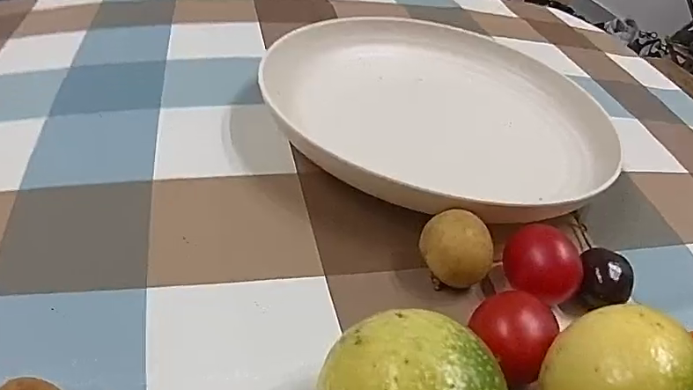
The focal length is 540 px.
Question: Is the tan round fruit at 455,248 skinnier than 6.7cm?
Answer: Yes.

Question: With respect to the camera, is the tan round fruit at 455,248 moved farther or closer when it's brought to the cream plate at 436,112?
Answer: Farther.

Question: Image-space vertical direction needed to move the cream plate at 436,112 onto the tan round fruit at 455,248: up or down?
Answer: Down.

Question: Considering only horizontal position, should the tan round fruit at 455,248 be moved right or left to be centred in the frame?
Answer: Left.

